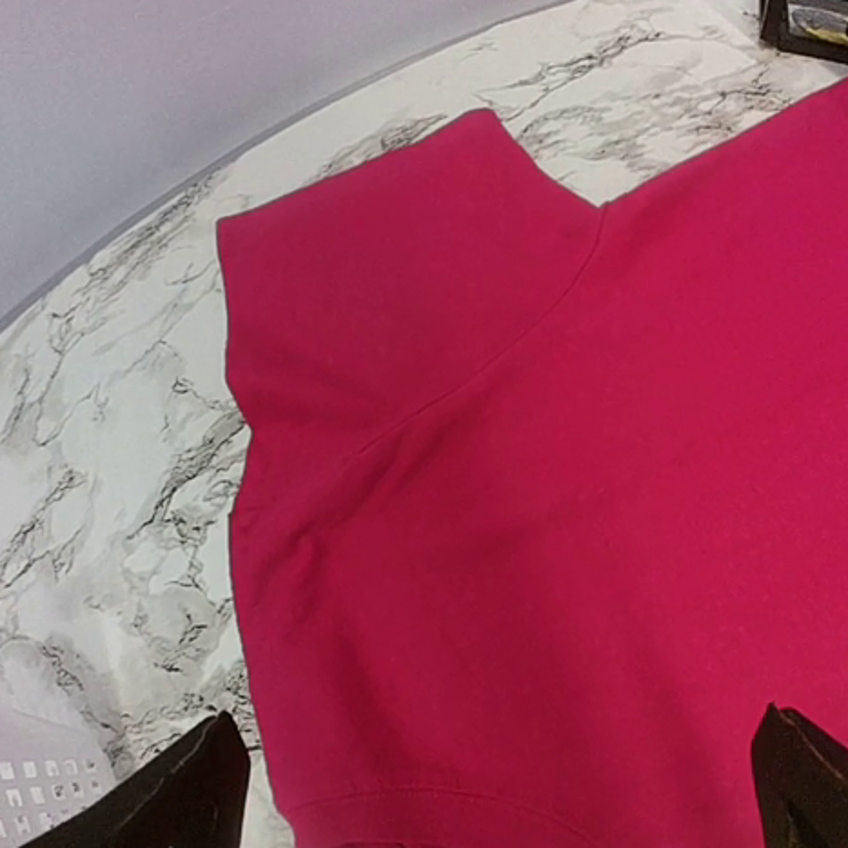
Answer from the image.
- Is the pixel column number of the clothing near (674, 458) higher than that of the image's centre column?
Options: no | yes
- yes
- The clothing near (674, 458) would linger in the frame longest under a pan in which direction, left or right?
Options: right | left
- right
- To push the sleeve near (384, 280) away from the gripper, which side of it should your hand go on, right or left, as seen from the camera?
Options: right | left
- right
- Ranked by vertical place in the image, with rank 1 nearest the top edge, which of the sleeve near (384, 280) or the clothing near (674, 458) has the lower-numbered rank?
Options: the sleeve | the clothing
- the sleeve
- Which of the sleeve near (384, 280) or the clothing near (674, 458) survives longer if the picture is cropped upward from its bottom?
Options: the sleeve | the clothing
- the sleeve
